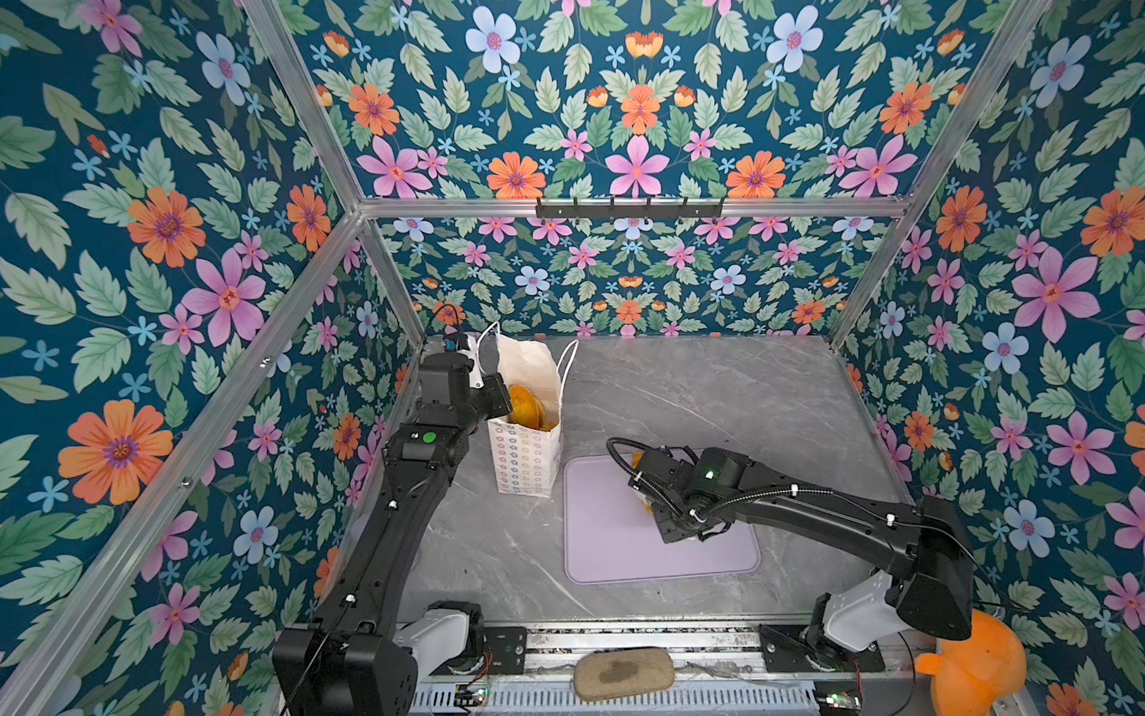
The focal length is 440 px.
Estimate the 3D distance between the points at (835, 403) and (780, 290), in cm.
32.0
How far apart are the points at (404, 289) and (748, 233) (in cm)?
87.4
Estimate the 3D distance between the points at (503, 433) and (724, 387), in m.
0.621
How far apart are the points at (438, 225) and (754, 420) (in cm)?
87.7
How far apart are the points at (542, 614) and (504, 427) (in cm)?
35.8
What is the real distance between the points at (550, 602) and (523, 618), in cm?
5.4
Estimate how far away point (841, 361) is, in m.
1.244
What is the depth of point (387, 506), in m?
0.471
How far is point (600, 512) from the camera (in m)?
0.911
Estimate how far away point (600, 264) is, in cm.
108.5
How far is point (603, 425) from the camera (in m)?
1.053
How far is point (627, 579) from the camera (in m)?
0.817
